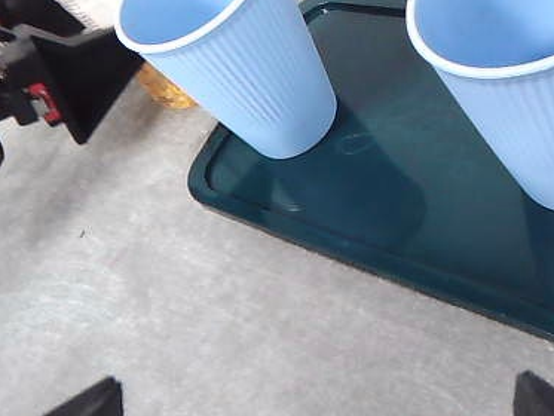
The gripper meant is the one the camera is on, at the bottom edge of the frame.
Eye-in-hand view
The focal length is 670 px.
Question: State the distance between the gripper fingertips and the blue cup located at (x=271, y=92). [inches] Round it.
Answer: ~9 in.

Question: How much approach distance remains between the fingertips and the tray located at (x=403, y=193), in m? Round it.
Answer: ~0.22 m.

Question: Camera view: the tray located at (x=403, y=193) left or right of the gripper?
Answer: Right.

